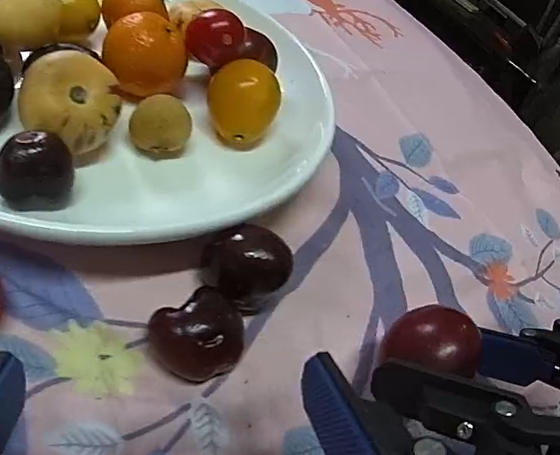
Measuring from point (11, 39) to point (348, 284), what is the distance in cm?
20.2

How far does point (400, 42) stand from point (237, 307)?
0.353 m

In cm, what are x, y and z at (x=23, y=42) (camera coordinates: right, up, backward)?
(-12.1, 9.4, -18.7)

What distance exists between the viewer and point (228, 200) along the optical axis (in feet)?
0.670

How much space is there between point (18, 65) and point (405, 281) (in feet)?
0.751

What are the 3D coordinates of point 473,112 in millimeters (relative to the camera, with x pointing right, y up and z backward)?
(184, 103, -389)

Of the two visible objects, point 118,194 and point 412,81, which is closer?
point 118,194

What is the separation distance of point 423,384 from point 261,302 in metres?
0.069

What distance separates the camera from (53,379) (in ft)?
0.435

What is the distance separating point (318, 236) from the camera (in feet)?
0.737

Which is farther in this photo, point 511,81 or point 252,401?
point 511,81

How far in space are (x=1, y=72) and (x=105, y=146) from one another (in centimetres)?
6.1

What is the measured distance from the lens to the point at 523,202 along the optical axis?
32.6 centimetres

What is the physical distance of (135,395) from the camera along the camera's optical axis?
14.1 centimetres

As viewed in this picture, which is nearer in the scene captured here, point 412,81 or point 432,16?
point 412,81

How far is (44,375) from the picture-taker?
13.2cm

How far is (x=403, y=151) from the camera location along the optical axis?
0.304 meters

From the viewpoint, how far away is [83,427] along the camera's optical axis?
12.6 cm

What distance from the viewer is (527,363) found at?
0.513 feet

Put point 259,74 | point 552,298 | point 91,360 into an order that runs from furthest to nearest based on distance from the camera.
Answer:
point 552,298, point 259,74, point 91,360

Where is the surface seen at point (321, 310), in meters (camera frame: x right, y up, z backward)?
(0.019, -0.036, -0.197)

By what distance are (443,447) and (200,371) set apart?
0.291 ft

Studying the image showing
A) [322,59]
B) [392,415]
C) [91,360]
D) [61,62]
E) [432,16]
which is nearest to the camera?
[392,415]
